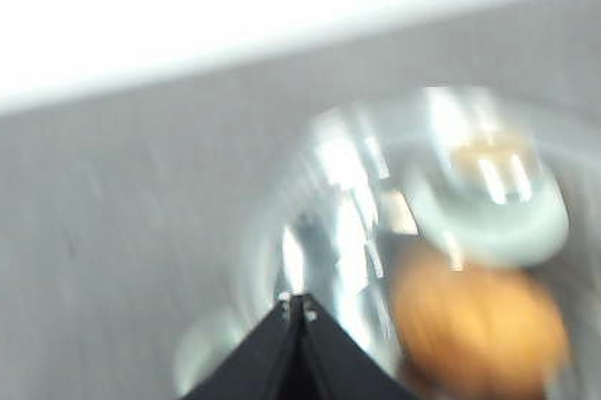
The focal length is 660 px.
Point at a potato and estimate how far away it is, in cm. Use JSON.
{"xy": [477, 329], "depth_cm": 35.9}
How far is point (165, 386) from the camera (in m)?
0.432
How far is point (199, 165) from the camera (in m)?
0.623
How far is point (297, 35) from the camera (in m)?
0.805
